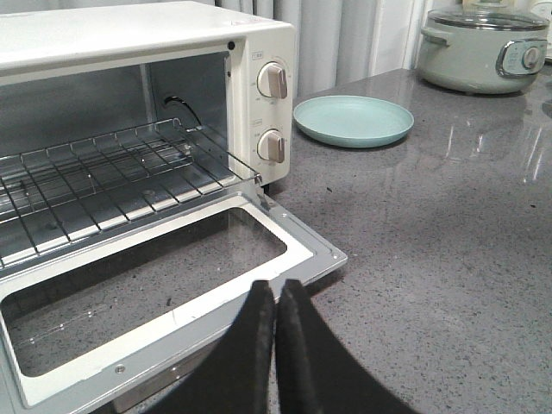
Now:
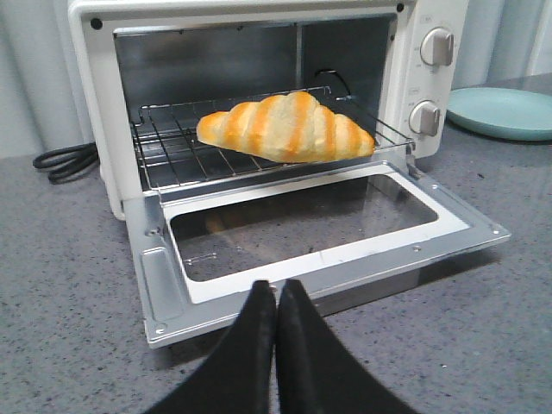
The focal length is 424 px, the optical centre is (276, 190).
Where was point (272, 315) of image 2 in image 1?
on the gripper
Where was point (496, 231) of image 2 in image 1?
[335, 256]
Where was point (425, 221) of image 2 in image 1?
[276, 253]
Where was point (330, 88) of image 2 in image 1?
[180, 119]
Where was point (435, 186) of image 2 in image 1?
[284, 215]
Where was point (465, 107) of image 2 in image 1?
[315, 117]
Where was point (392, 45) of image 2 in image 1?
[230, 80]
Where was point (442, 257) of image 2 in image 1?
hidden
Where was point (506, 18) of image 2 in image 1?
[345, 26]
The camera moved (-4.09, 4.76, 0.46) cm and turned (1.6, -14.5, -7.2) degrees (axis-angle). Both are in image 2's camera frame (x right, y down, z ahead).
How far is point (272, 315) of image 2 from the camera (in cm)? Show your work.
Match in image 1: it moves with the camera, so can't triangulate
Depth ≈ 9.1 cm
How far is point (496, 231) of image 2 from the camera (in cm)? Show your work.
Match in image 1: (335, 256)
Lens distortion: small
Corrected for the turn = (335, 256) rotated by (-1.6, 14.5, 7.2) degrees = (441, 288)
Shift in y = 288 − 231 = 57 px
Pixels from centre = 288 − 190 = 98 px
Depth = (focal length × move down − pixels from centre × move ahead) ÷ shift = (424 × 4.76 − 98 × 0.46) ÷ 57 = (2018.24 − 45.08) ÷ 57 = 1973.16 ÷ 57 = 34.6 cm
